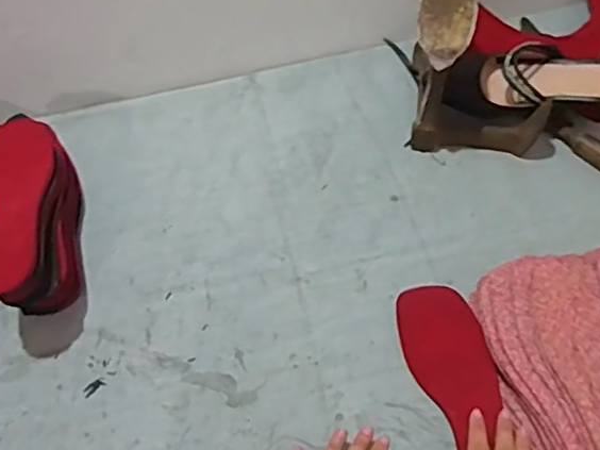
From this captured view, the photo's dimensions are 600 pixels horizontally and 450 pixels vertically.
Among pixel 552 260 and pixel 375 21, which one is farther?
pixel 375 21

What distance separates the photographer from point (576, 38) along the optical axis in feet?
2.67

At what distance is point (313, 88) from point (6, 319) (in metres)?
0.47

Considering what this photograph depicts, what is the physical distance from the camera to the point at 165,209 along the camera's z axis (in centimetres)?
78.4

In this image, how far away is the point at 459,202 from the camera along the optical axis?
30.33 inches

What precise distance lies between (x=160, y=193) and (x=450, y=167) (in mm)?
357

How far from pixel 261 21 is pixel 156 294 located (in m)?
0.36

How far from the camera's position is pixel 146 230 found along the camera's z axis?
0.77 m

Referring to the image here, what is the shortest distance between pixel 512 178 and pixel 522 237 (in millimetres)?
86

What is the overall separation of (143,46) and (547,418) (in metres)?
0.62

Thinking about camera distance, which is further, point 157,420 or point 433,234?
point 433,234

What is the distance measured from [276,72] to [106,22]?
0.23 metres

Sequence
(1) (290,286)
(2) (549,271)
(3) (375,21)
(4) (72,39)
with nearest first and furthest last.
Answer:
1. (2) (549,271)
2. (1) (290,286)
3. (4) (72,39)
4. (3) (375,21)

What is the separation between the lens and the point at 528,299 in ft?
2.08

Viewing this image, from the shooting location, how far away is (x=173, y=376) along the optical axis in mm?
672

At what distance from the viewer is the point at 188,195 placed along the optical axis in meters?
0.80

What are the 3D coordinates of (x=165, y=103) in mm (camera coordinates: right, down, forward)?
(-177, -160, 865)

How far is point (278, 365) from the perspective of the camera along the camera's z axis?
67.2 cm

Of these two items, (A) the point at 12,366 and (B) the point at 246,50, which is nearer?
(A) the point at 12,366

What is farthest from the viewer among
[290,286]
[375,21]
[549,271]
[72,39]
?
[375,21]

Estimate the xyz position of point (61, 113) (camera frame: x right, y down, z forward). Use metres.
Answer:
(-0.319, -0.149, 0.878)

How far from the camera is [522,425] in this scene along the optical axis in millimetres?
603

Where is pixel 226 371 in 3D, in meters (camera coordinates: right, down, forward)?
(-0.076, 0.152, 0.671)
